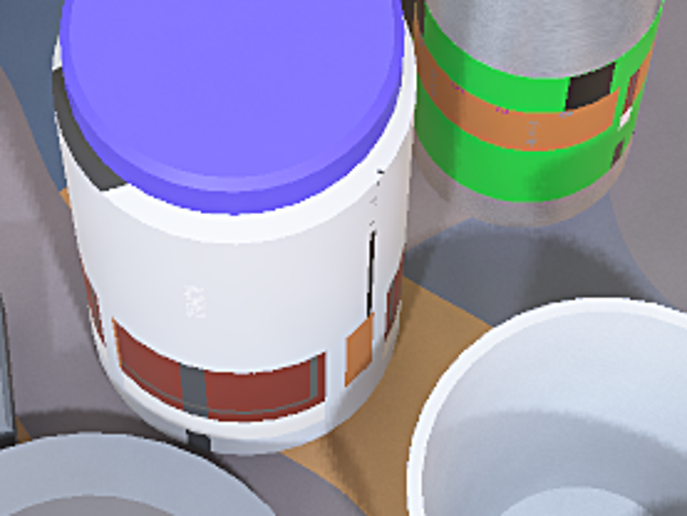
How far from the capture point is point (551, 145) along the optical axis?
693 mm

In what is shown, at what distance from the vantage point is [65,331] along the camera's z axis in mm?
725

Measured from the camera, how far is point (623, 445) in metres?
0.687

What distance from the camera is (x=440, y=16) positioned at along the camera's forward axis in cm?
66.2

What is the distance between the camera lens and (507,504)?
0.703 metres
